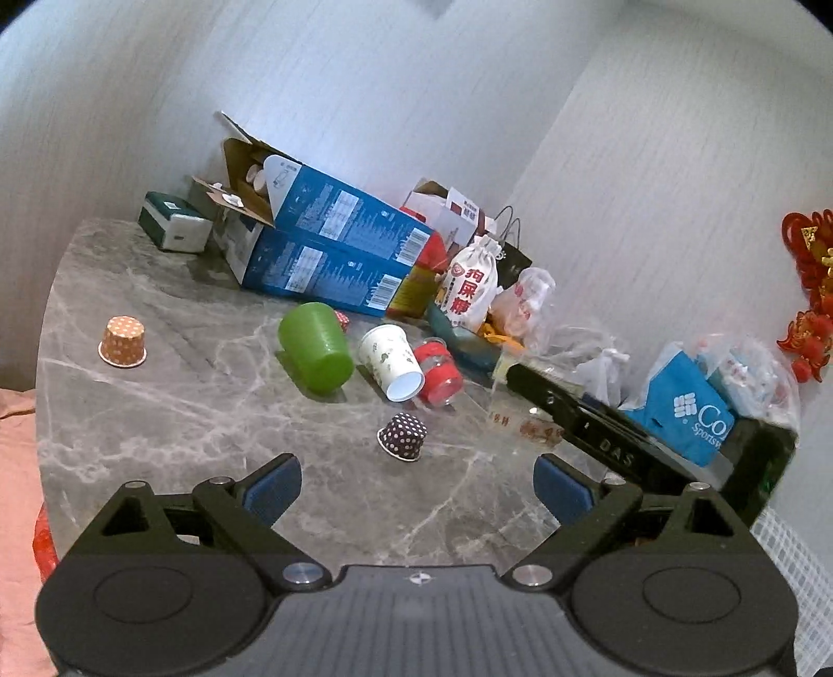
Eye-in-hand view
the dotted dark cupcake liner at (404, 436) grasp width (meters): 0.043
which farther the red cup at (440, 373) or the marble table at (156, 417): red cup
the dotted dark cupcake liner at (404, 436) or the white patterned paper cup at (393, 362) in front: dotted dark cupcake liner
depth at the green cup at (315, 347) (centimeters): 38.8
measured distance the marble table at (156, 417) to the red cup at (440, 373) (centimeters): 35.2
